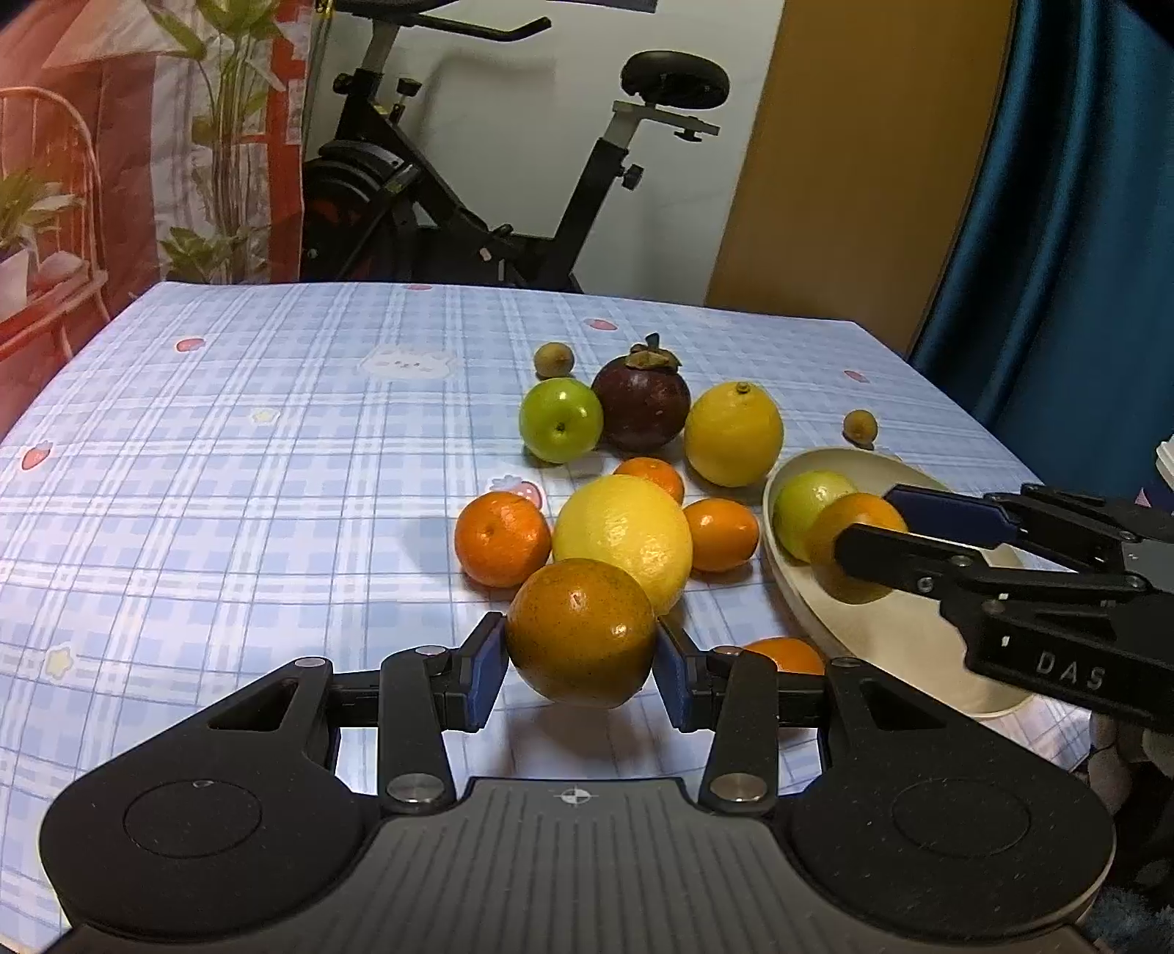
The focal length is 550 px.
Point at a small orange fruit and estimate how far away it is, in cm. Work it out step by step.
Location: (723, 534)
Edges: (718, 498), (729, 573)
Apparent size = sqrt((729 - 718)^2 + (573 - 498)^2) = 76 px
Real size ≈ 3.3 cm
Distance = focal length * real size / apparent size = 550 * 3.3 / 76 = 23.9 cm
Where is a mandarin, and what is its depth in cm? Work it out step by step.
Location: (501, 538)
Edges: (464, 571), (535, 507)
Apparent size = sqrt((535 - 464)^2 + (571 - 507)^2) = 96 px
Real size ≈ 3.6 cm
Distance = focal length * real size / apparent size = 550 * 3.6 / 96 = 20.6 cm
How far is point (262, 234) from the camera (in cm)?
82.5
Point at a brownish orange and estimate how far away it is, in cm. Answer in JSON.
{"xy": [580, 632], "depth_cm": 12.3}
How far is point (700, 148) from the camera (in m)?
1.06
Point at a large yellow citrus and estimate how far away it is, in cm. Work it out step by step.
Location: (624, 540)
Edges: (566, 501), (691, 567)
Apparent size = sqrt((691 - 566)^2 + (567 - 501)^2) = 141 px
Real size ≈ 5.3 cm
Distance = focal length * real size / apparent size = 550 * 5.3 / 141 = 20.7 cm
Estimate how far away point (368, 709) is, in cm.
8.9
